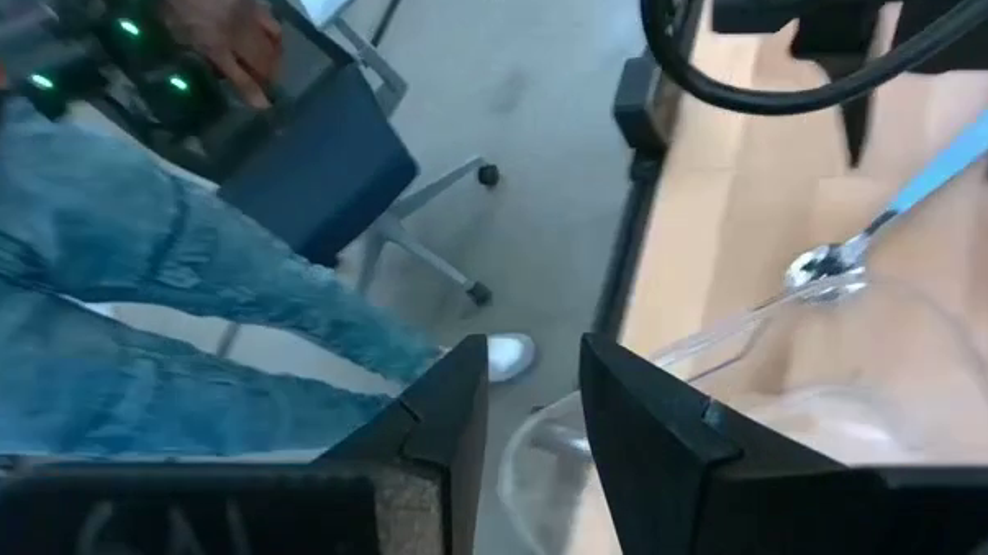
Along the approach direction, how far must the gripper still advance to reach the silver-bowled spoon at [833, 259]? About 16.8cm, forward only.
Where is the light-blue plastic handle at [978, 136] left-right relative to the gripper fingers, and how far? About 24.8cm to the right, I think.
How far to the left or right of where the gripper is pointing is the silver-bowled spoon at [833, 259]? 17.8cm to the right to line up with the silver-bowled spoon at [833, 259].
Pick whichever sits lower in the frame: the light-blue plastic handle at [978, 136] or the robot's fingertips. In the frame, the robot's fingertips appear lower than the light-blue plastic handle at [978, 136].
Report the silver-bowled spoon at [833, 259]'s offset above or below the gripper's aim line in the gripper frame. The gripper's vertical error to the silver-bowled spoon at [833, 259], expressed in its own frame, is 4.0cm down.
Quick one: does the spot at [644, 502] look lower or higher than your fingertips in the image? The spot at [644, 502] is lower in the image.
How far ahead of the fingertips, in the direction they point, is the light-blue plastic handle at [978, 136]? Approx. 18.2cm.
